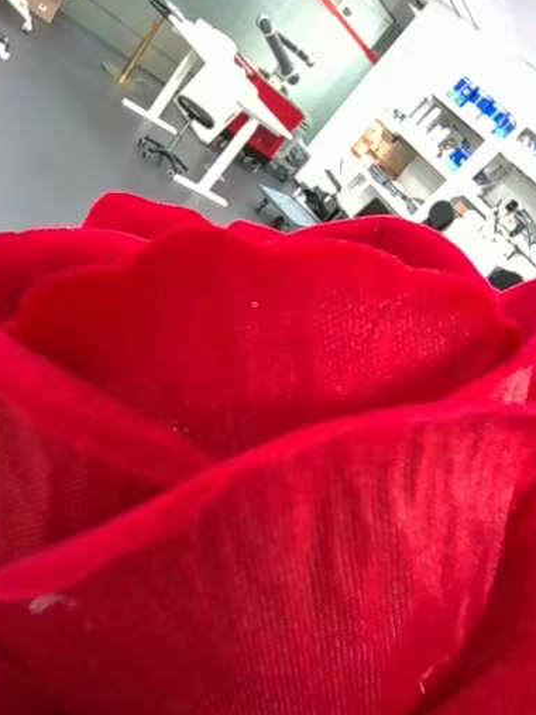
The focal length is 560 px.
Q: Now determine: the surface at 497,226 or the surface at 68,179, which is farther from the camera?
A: The surface at 68,179, it's more distant.
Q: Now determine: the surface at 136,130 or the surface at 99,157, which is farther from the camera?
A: The surface at 136,130, it's more distant.
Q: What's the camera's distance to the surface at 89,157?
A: Around 11 feet.
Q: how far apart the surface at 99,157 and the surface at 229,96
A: Close to 3 feet.
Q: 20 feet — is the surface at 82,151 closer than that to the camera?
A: Yep.
